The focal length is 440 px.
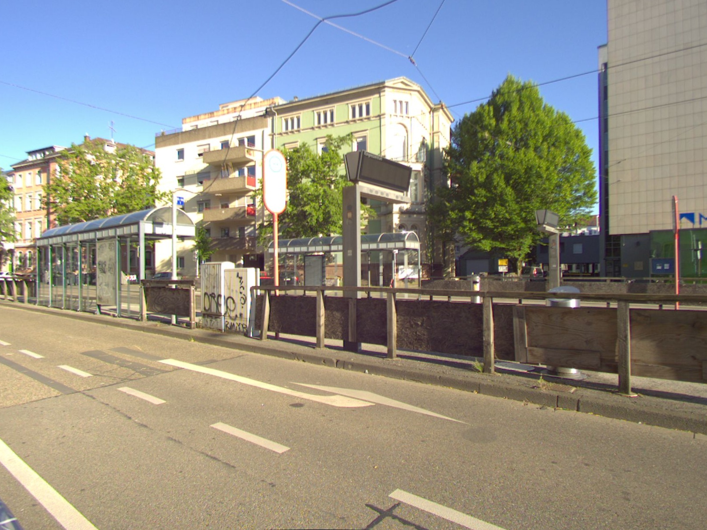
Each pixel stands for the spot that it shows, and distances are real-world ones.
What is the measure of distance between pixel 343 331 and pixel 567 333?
3.21 m

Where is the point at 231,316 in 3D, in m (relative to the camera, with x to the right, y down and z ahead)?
(-2.50, 1.03, 8.86)

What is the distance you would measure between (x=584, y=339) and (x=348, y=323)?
129 inches

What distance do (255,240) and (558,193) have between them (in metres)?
25.2

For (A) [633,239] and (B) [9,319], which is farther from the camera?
(A) [633,239]

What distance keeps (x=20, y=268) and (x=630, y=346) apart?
7060 cm

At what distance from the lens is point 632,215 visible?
3437cm

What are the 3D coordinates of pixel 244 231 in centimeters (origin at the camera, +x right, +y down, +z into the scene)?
(-1048, -315, 4157)

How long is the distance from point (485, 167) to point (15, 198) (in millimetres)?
59379

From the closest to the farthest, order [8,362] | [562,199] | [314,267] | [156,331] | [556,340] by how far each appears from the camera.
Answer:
[556,340] < [8,362] < [156,331] < [314,267] < [562,199]

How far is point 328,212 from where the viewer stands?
33423 mm

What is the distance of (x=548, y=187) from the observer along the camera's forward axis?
99.6 feet

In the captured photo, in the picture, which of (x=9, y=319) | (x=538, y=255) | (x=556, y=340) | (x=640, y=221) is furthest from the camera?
(x=538, y=255)

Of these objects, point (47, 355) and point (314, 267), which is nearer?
point (47, 355)

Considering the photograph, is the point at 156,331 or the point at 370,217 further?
the point at 370,217

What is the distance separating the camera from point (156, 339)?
911 centimetres

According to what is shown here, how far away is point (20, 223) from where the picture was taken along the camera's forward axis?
56.9 metres

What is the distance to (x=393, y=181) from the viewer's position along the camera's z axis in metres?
7.90

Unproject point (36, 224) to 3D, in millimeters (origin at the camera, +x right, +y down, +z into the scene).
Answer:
(-42091, -5267, 55493)

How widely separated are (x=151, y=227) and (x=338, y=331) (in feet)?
22.7

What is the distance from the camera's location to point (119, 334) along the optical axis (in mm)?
9917

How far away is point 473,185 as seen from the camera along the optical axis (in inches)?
1183

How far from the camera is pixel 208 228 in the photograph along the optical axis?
142 feet
